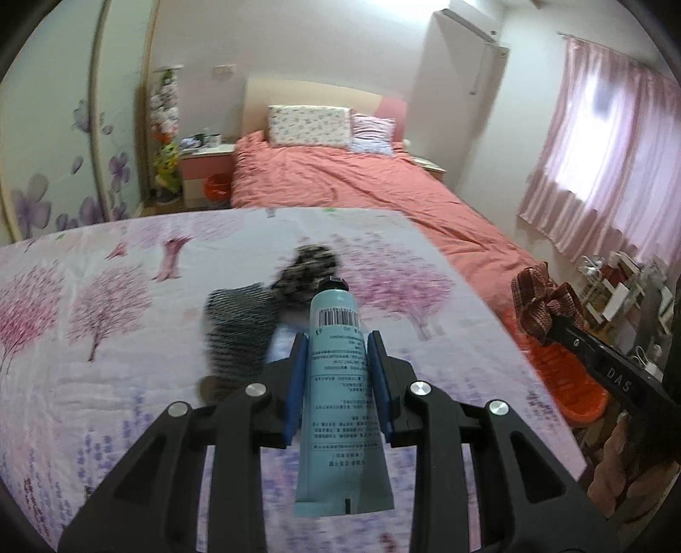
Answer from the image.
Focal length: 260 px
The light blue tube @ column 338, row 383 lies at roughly 0.3 feet from the camera.
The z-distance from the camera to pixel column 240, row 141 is 5.3 feet.
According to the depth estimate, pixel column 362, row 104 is 6.2 feet from the camera.
